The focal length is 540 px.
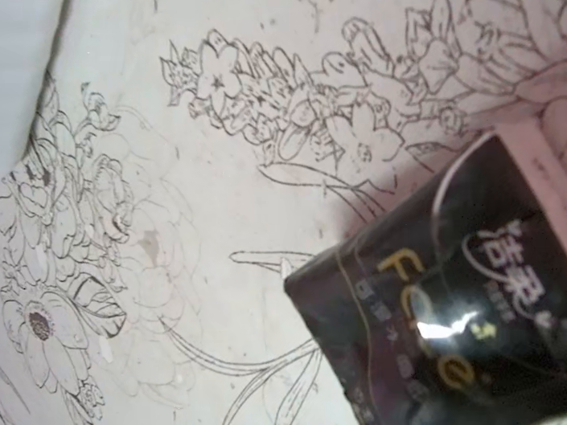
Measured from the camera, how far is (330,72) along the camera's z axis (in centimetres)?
13.2

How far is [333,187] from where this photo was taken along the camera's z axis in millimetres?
140

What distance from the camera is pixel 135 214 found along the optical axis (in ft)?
0.70

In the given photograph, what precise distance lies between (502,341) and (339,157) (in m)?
0.06

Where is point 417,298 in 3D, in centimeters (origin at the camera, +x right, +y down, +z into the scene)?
(2.5, 1.5, 9.8)

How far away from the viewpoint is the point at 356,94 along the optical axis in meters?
0.13

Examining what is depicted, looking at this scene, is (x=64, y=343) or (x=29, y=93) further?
(x=64, y=343)

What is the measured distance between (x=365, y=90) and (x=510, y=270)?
0.06 metres

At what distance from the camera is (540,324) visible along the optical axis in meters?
0.08

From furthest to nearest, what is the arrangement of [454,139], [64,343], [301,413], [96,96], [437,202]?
[64,343]
[96,96]
[301,413]
[454,139]
[437,202]

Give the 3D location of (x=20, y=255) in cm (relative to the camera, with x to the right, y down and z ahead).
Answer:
(-13.0, 2.1, 30.1)

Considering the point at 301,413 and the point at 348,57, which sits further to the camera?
the point at 301,413

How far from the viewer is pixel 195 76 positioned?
6.68 inches

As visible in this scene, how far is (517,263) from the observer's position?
0.274 feet

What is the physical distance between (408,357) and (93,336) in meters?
0.19

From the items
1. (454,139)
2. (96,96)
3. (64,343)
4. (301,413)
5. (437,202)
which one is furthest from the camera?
(64,343)

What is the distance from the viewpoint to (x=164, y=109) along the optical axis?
18.4cm

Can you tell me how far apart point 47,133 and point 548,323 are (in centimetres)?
22.2

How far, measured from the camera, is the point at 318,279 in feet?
0.38

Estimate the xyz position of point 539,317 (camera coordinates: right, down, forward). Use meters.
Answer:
(0.042, 0.016, 0.083)

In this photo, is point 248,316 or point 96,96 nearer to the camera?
point 248,316

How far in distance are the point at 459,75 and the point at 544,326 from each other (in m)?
0.05

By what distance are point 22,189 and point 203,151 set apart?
0.14 m
